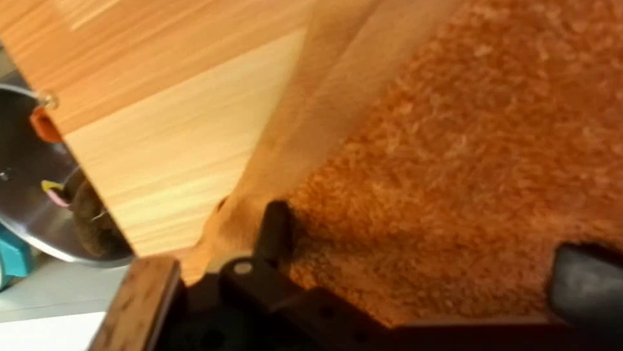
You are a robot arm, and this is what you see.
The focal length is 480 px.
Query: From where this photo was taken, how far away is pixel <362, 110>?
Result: Approximately 0.129 m.
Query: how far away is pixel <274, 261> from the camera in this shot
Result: Approximately 0.120 m.
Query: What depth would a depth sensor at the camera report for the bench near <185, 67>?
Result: Approximately 0.154 m.
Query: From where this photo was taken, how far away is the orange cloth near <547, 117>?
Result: Approximately 0.109 m.
